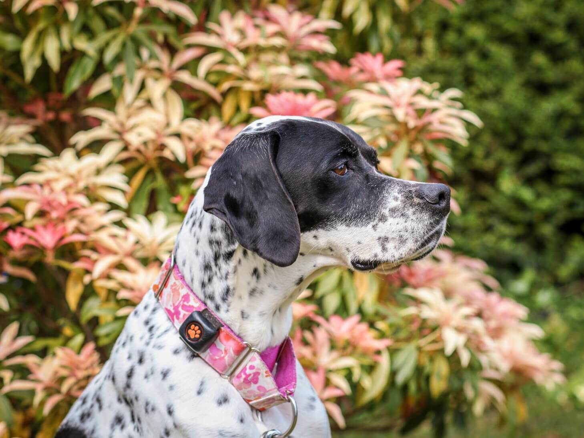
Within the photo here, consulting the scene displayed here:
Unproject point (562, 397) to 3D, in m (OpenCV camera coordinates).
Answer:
(1.99, 1.31, 4.99)

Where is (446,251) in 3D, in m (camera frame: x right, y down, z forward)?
(0.98, 0.21, 4.29)

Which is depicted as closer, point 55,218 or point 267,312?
point 267,312

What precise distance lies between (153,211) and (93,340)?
0.72 meters

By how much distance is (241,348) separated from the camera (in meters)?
2.04

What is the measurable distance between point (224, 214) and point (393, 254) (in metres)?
0.59

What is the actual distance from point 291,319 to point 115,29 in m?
1.72

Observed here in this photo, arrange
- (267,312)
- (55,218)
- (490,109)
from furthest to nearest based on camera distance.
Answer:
(490,109)
(55,218)
(267,312)

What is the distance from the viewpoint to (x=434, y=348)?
310 centimetres

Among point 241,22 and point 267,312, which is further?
point 241,22

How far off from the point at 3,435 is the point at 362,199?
1.84 metres

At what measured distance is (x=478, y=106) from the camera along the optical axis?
625 centimetres

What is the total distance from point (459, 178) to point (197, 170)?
4132 mm

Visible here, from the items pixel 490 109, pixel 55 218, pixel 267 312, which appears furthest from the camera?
pixel 490 109

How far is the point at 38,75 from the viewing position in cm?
362

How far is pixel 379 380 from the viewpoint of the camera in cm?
300

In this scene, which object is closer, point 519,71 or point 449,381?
point 449,381

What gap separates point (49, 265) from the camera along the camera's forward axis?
3.20 metres

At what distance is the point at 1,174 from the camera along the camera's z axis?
117 inches

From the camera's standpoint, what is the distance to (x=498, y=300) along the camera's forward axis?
3719mm

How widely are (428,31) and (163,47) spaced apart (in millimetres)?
3400

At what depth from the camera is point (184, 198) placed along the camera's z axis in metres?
3.03

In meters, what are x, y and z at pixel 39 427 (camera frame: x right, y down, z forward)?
(-1.25, 1.03, 3.34)
